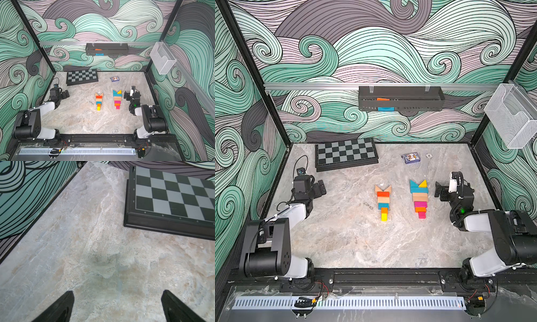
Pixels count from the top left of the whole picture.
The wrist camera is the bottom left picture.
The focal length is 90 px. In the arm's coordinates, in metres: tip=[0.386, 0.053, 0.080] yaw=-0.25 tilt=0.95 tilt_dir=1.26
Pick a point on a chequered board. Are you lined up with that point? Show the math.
Chequered board: at (185, 196)
Where the gripper would land, going straight down: (113, 294)
Offset right in the picture ≈ 0.181 m
Offset up in the picture ≈ 0.209 m
Picture right, in the arm's axes = (cos(yaw), sin(yaw)) = (cos(-0.25), sin(-0.25)) = (0.969, -0.247)
Picture up, in the arm's axes = (-sin(yaw), cos(yaw)) = (0.247, 0.969)
Move = offset right * picture right + offset up * picture up = 0.181 * (0.969, -0.247) + 0.209 * (0.247, 0.969) = (0.227, 0.158) m
Goal = tip + move = (0.386, 0.053) + (0.227, 0.158) = (0.613, 0.211) m
Distance to move = sqrt(0.227^2 + 0.158^2) = 0.277 m
Lined up (within 0.02 m)? 0.277 >= 0.02, so no
